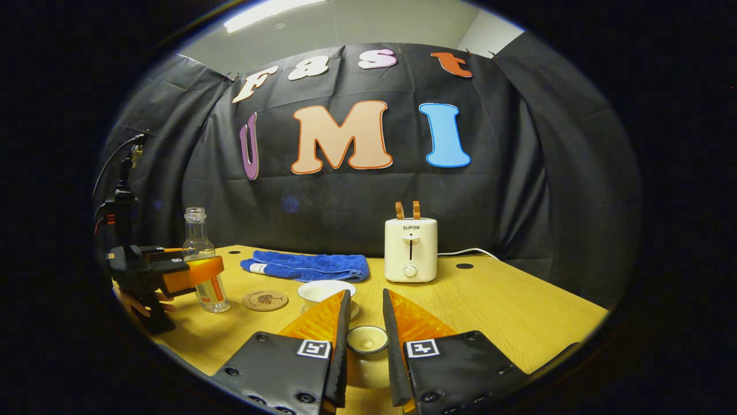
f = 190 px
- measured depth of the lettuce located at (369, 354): Not found
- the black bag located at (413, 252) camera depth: Black bag not found
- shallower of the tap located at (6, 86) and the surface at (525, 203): Not in the image
